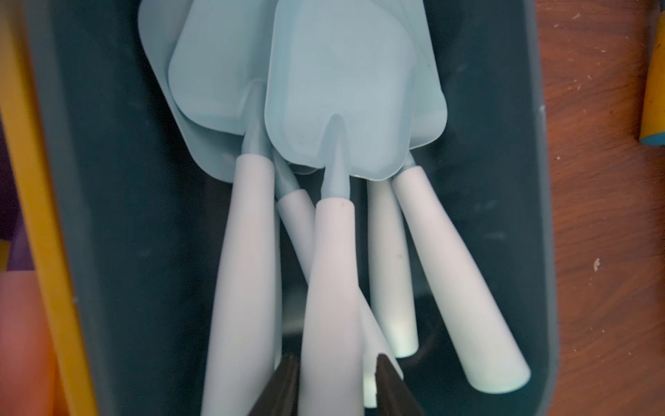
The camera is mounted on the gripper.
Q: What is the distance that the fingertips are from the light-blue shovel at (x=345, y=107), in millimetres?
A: roughly 104 millimeters
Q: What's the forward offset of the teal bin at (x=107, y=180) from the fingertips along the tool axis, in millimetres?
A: roughly 7 millimeters
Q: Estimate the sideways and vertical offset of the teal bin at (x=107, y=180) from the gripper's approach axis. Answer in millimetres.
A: left by 70 millimeters and up by 65 millimeters
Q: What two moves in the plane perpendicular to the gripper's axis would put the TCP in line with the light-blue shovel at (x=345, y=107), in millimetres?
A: right by 6 millimeters and up by 81 millimeters
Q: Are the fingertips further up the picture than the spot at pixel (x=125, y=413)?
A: yes
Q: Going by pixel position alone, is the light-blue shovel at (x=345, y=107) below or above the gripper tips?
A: above
